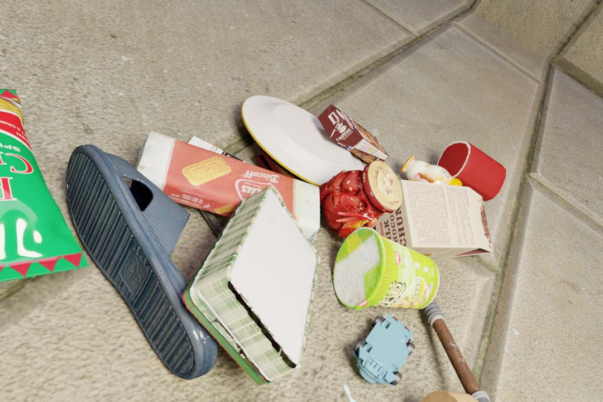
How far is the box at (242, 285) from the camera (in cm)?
51.0
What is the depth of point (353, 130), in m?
0.84
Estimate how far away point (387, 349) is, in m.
0.57
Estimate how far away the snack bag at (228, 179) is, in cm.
62.0
